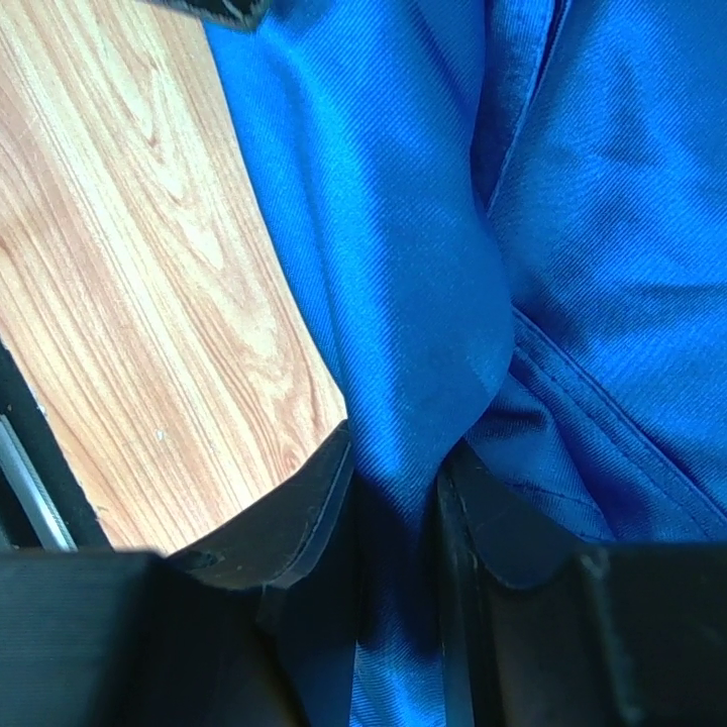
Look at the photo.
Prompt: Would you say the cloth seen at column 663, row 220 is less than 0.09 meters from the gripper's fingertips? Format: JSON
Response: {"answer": true}

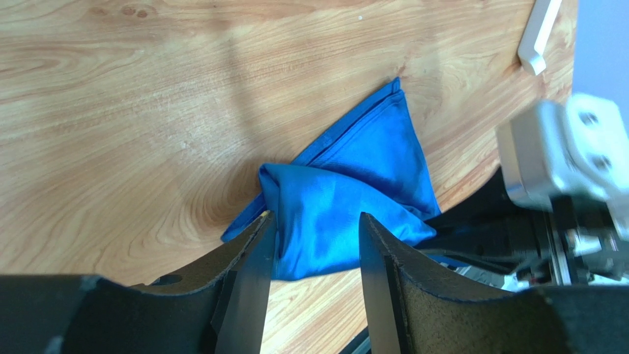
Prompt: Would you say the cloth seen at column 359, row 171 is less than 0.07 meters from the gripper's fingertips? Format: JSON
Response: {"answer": false}

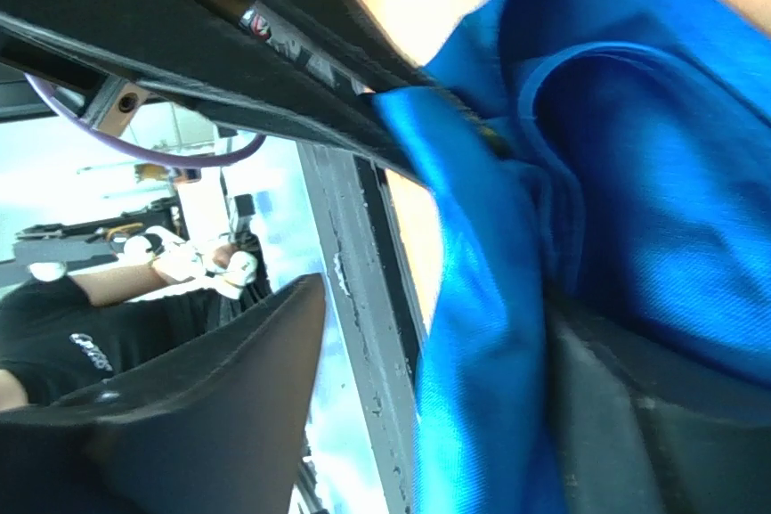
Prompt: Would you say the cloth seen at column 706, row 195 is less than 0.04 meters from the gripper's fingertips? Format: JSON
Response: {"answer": false}

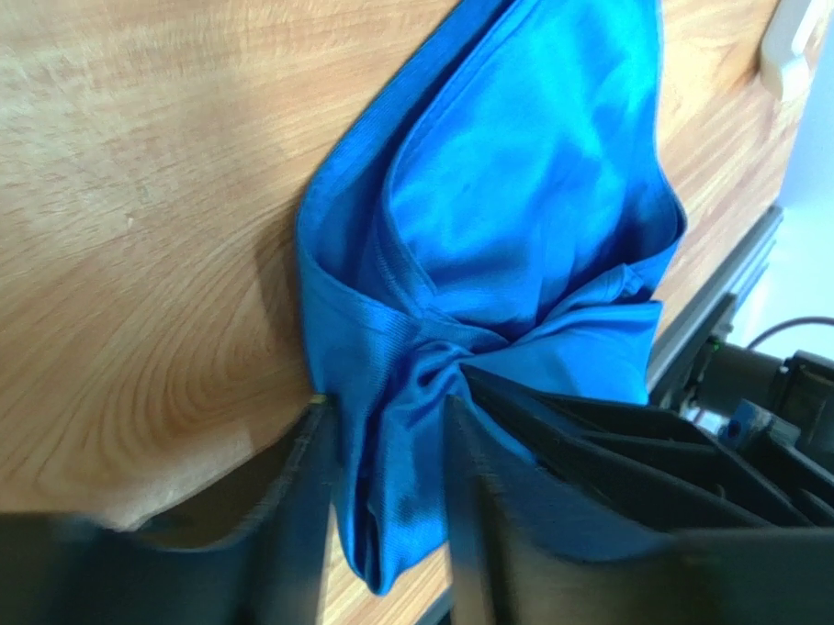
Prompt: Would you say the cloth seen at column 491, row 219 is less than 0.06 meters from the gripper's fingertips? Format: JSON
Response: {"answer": false}

